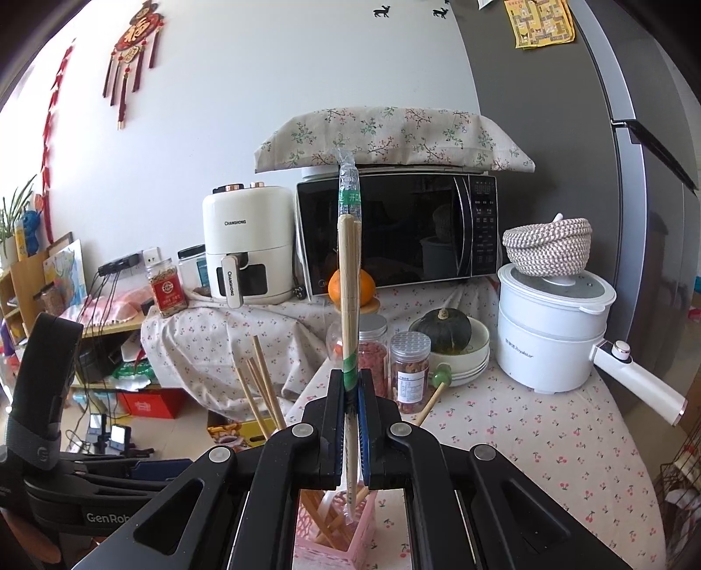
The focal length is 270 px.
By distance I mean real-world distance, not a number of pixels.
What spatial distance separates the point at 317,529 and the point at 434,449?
223 mm

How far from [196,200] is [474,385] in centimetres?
96.4

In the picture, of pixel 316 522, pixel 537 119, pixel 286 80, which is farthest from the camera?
pixel 286 80

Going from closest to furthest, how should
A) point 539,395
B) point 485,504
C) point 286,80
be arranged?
1. point 485,504
2. point 539,395
3. point 286,80

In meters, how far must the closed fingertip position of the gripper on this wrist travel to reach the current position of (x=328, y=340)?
0.414

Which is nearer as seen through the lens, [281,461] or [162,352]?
[281,461]

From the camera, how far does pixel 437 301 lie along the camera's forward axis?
64.9 centimetres

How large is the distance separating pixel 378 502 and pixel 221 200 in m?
0.644

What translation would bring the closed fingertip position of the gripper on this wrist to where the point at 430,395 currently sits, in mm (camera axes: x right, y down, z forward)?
(131, 111, 301)

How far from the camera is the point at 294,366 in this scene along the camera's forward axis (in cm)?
61.8

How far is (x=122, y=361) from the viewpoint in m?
0.683

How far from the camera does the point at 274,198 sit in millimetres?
577

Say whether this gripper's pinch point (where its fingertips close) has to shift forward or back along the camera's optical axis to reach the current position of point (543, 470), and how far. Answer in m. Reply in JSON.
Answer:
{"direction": "forward", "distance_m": 0.114}

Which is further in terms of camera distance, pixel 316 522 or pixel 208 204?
pixel 208 204

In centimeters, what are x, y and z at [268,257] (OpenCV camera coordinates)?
(-19.7, -12.0, 60.3)

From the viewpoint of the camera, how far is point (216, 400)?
62.0cm

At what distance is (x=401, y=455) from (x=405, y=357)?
0.297m

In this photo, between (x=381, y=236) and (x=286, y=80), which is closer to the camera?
(x=381, y=236)

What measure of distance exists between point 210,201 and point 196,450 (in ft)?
2.435

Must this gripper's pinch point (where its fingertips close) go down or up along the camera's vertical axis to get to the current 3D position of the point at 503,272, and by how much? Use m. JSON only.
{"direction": "up", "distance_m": 0.101}

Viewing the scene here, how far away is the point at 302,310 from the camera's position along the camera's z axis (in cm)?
61.8

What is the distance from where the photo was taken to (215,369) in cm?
60.6

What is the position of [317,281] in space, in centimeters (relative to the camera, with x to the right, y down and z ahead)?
(-7.4, -5.8, 56.5)

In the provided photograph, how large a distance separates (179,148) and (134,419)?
1.061 metres

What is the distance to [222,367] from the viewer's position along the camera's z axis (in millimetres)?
605

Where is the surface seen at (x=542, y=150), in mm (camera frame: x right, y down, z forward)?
(499, -415, 486)

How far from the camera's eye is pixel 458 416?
37.4cm
